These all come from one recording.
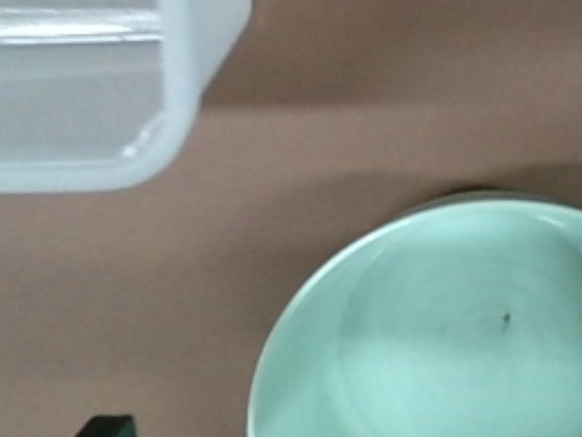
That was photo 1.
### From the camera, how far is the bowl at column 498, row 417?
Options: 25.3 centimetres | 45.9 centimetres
25.3 centimetres

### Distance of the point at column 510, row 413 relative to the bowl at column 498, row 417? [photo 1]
0.4 centimetres

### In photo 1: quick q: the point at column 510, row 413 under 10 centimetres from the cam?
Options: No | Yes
No

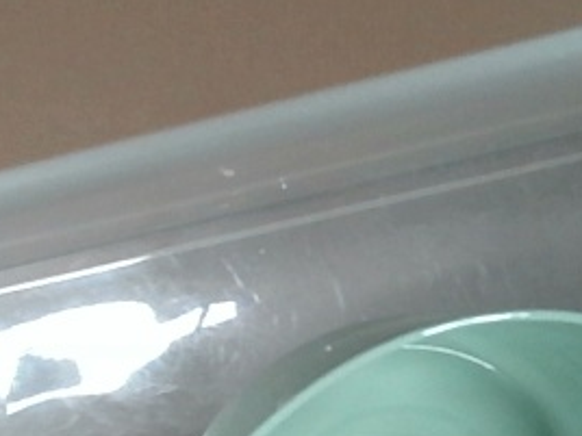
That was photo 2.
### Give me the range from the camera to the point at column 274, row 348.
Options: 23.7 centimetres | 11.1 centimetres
23.7 centimetres

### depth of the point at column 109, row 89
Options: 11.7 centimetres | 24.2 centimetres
24.2 centimetres

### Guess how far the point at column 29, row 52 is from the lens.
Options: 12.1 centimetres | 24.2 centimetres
24.2 centimetres

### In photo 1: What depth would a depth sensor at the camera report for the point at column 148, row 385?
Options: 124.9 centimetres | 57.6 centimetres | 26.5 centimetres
26.5 centimetres

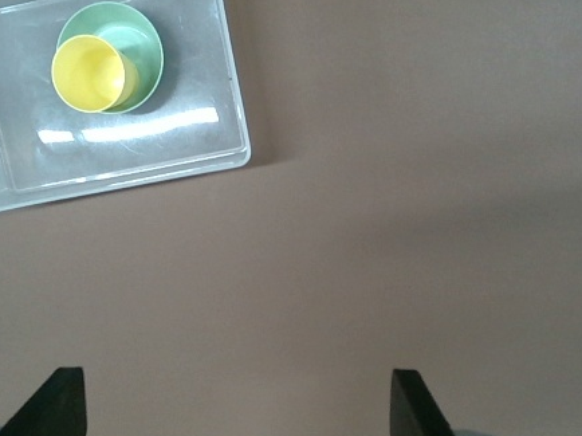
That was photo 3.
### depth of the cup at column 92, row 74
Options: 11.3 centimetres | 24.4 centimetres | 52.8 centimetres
52.8 centimetres

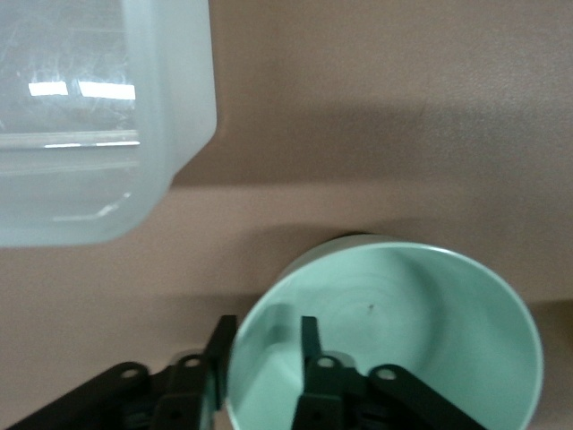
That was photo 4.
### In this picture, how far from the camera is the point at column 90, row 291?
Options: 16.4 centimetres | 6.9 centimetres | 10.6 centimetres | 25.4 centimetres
16.4 centimetres

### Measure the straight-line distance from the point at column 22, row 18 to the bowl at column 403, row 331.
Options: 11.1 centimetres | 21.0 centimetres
21.0 centimetres

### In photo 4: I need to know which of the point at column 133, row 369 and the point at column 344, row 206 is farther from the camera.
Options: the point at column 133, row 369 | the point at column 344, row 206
the point at column 344, row 206

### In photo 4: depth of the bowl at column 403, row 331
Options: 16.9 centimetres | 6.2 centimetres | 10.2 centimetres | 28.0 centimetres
16.9 centimetres

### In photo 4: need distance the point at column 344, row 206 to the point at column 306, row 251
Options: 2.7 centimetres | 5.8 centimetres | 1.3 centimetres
2.7 centimetres

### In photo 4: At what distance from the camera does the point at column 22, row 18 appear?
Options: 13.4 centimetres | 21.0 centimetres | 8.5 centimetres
13.4 centimetres

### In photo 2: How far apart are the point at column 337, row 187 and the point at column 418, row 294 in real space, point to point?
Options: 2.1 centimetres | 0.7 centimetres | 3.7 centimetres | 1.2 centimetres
3.7 centimetres

